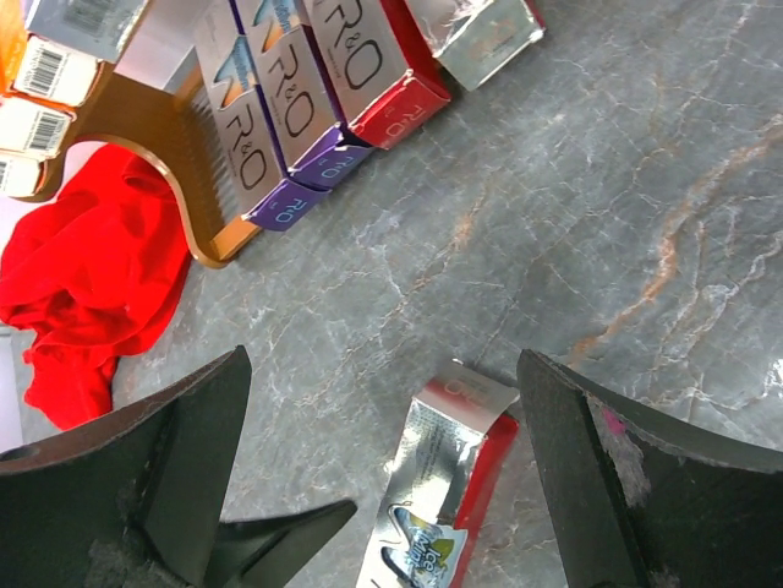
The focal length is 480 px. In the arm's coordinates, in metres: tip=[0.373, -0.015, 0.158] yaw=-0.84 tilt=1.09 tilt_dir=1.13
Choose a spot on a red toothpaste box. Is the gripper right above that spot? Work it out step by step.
Red toothpaste box: pixel (389, 88)
Going straight down, the gripper lands at: (543, 350)
Gap right in the picture ≈ -0.050 m
Gap up in the picture ≈ 0.137 m
Picture right, in the arm's axes = (cos(yaw), sin(yaw)) = (cos(-0.84), sin(-0.84)) = (0.667, -0.745)
Picture up, in the arm's axes = (-sin(yaw), cos(yaw)) = (0.745, 0.667)
Move = gap right · picture right + gap up · picture up = -0.050 · (0.667, -0.745) + 0.137 · (0.745, 0.667) = (0.069, 0.129) m
Goal = tip + move = (0.373, -0.015) + (0.069, 0.129) = (0.442, 0.114) m
Distance to move = √(0.069² + 0.129²) = 0.146 m
Lined up (within 0.02 m)? 0.146 ≥ 0.02, so no
